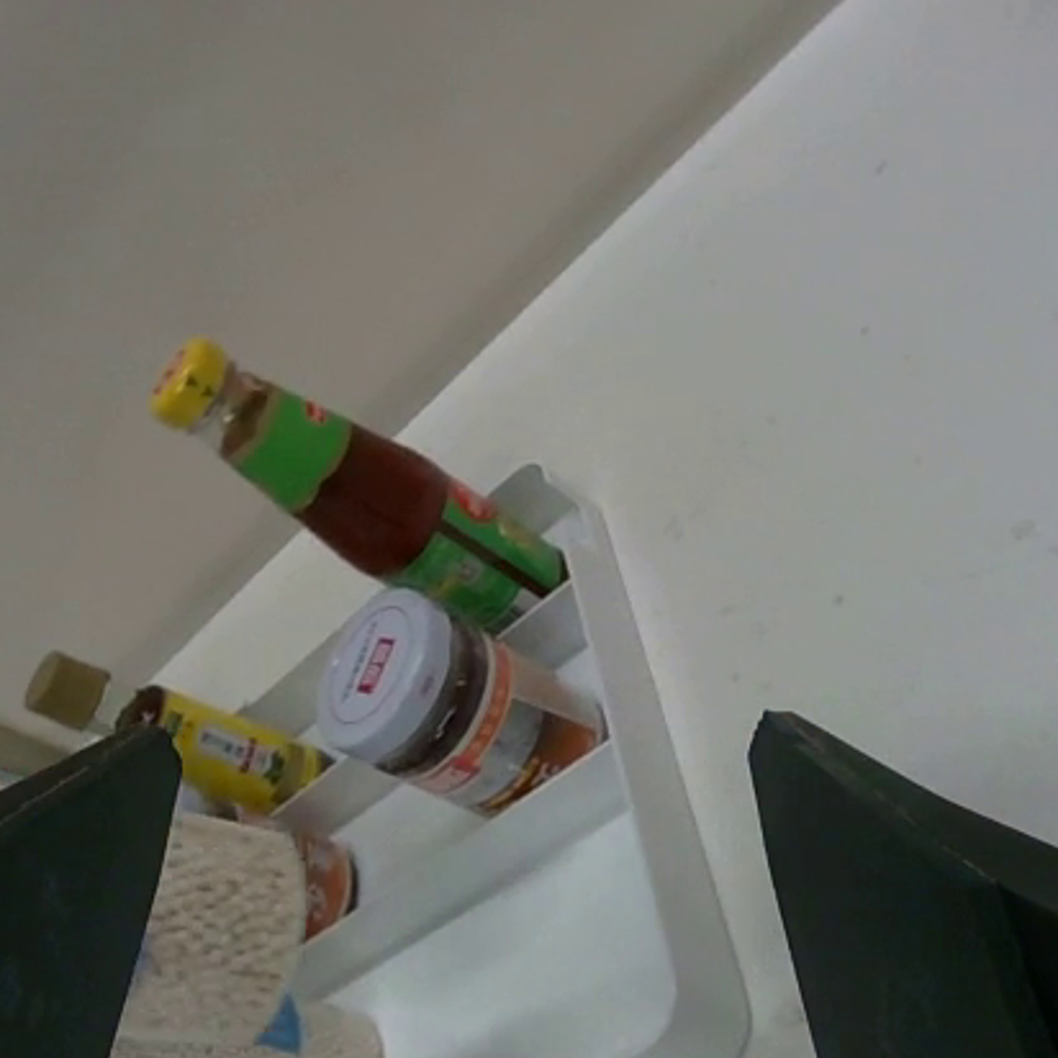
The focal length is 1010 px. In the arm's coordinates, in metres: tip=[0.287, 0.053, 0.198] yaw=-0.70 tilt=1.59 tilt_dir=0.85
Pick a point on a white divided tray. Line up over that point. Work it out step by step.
White divided tray: pixel (537, 959)
Going straight down, the gripper lands at: (1021, 1029)
Offset right in the image ≈ -0.156 m
Offset up in the image ≈ 0.064 m
Image right, in the arm's axes = (cos(yaw), sin(yaw)) = (cos(-0.70), sin(-0.70)) = (0.765, -0.644)
Image up, in the arm's axes = (-sin(yaw), cos(yaw)) = (0.644, 0.765)
Move = offset right × image right + offset up × image up = -0.156 × (0.765, -0.644) + 0.064 × (0.644, 0.765) = (-0.078, 0.149) m
New position = tip + move = (0.287, 0.053) + (-0.078, 0.149) = (0.209, 0.202) m
Length of the move = √((-0.078)² + 0.149²) = 0.168 m
Lined up before moving (within 0.02 m)? 0.168 ≥ 0.02, so no
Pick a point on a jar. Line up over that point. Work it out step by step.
Jar: pixel (430, 702)
Going straight down, the gripper lands at: (1021, 1029)
Offset right in the image ≈ -0.117 m
Offset up in the image ≈ 0.114 m
Image right, in the arm's axes = (cos(yaw), sin(yaw)) = (cos(-0.70), sin(-0.70)) = (0.765, -0.644)
Image up, in the arm's axes = (-sin(yaw), cos(yaw)) = (0.644, 0.765)
Move = offset right × image right + offset up × image up = -0.117 × (0.765, -0.644) + 0.114 × (0.644, 0.765) = (-0.016, 0.163) m
New position = tip + move = (0.287, 0.053) + (-0.016, 0.163) = (0.271, 0.216) m
Length of the move = √((-0.016)² + 0.163²) = 0.164 m
Lined up before moving (within 0.02 m)? 0.164 ≥ 0.02, so no
